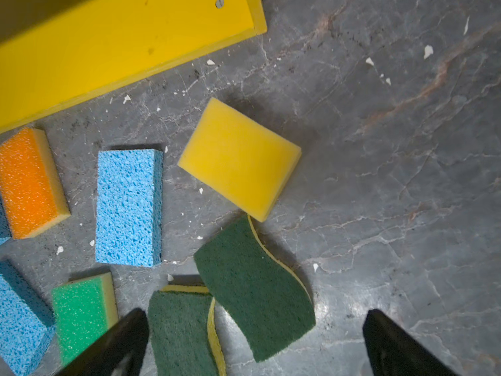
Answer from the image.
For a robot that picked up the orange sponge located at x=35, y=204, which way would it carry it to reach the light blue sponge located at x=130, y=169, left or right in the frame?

Right.

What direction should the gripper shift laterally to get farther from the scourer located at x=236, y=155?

Right.

